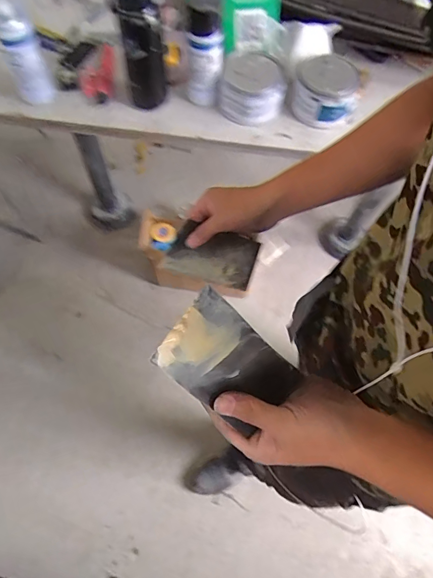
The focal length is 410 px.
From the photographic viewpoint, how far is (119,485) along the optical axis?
118.5cm

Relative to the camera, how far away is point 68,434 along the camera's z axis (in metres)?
1.199

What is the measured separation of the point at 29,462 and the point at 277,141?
108.2cm

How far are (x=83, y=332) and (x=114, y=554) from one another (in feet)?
2.104

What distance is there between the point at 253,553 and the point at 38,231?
1.248 m

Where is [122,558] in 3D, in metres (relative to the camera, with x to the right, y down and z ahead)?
(-0.257, 0.732, 1.113)

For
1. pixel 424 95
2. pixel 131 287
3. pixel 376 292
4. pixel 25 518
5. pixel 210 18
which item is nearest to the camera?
pixel 376 292

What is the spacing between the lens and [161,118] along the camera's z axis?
0.826 metres

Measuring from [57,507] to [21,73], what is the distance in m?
1.078

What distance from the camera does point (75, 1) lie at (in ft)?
3.404

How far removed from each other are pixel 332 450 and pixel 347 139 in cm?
36.0

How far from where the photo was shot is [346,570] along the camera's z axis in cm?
111.9

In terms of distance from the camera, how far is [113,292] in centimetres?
144.0

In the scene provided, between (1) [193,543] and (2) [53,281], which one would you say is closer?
(1) [193,543]

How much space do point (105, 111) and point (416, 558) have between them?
1402 mm

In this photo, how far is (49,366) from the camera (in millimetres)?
1254

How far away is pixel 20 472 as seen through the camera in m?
1.157

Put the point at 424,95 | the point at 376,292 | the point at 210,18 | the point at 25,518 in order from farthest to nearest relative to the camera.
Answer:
the point at 25,518 → the point at 210,18 → the point at 424,95 → the point at 376,292

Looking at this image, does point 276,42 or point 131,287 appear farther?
point 131,287

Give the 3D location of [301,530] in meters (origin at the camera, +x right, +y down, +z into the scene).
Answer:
(0.241, 0.680, 1.144)

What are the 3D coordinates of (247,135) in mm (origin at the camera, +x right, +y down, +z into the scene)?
(64, -319, 840)

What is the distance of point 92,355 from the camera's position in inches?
50.58

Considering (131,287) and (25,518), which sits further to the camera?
(131,287)
